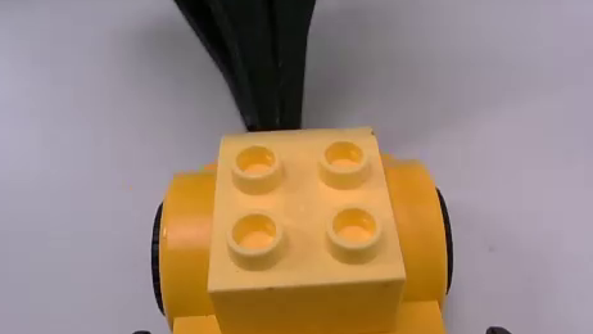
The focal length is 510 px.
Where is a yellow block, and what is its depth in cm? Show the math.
Location: (307, 258)
Edges: (211, 239), (396, 228)
Size in pixels = sqrt((396 - 211)^2 + (239 - 228)^2) = 185 px
Physical size: about 3.1 cm
Distance = focal length * physical size / size in pixels = 510 * 3.1 / 185 = 8.5 cm
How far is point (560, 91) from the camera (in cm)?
16.8
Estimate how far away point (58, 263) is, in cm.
13.0
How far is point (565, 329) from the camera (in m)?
0.11
